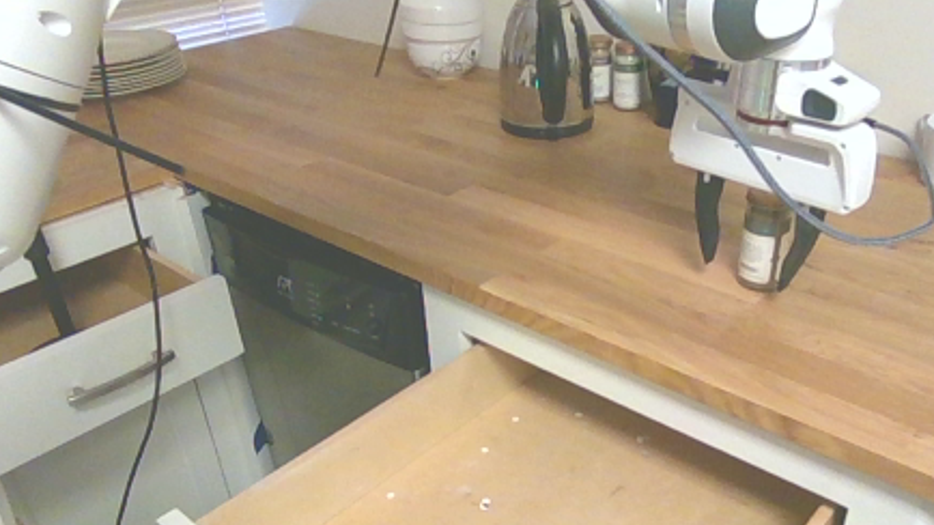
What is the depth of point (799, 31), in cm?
64.8
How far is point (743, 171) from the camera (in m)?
0.787
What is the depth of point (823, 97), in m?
0.691
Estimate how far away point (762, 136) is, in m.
0.763
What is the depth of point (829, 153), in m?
0.723
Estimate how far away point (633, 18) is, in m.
0.684
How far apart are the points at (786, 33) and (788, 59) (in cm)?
6.3
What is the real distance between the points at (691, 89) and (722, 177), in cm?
8.9
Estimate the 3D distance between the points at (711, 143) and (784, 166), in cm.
7.9
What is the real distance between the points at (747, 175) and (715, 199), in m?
0.051
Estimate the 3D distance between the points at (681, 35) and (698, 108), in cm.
14.9
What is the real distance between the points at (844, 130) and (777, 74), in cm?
7.3
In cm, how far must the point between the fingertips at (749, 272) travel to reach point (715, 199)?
8.2
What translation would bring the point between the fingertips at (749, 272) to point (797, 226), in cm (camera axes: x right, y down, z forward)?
2.6, -3.7, -6.9
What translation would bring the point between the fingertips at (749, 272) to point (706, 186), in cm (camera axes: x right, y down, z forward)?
-4.6, -8.4, -1.4
